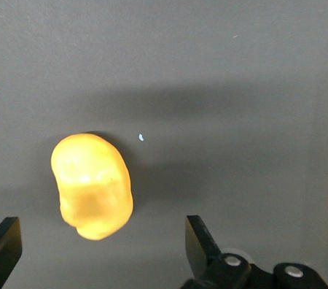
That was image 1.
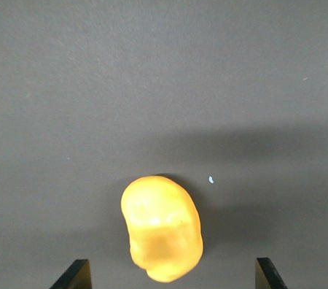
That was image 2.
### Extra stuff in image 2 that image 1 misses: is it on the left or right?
Left.

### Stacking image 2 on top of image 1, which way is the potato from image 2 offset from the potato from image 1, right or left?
Right.

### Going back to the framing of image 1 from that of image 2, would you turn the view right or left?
Right.

